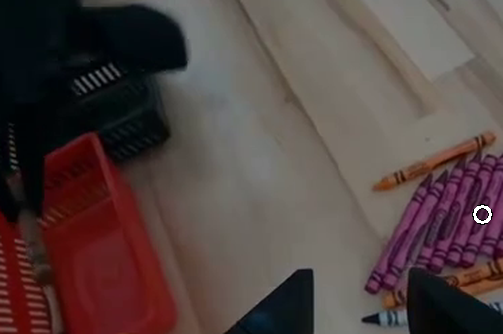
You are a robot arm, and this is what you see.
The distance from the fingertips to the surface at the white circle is 20.0 centimetres.
